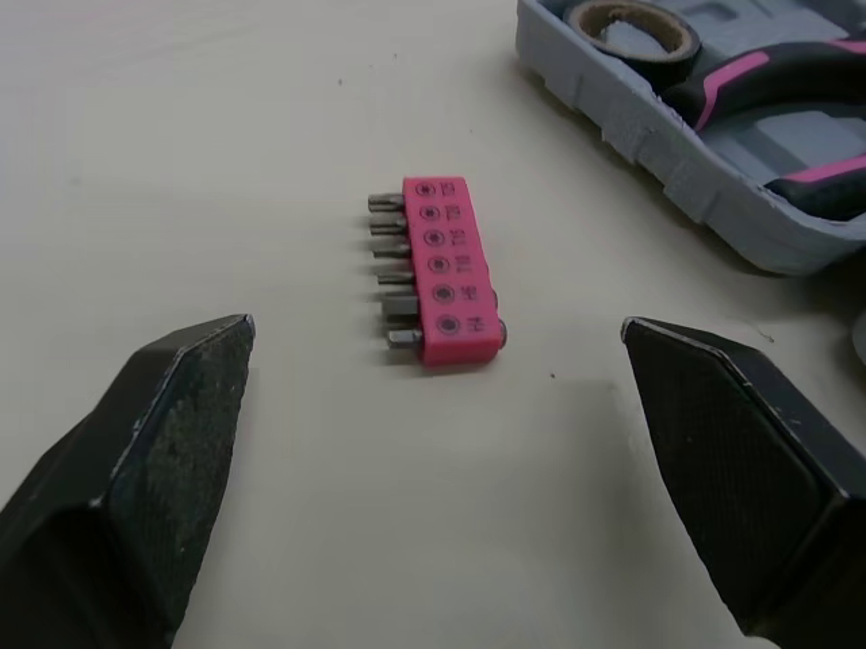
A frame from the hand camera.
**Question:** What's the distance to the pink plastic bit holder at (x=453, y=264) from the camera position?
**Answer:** 0.110 metres

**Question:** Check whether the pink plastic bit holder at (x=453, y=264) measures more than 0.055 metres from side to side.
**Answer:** Nope

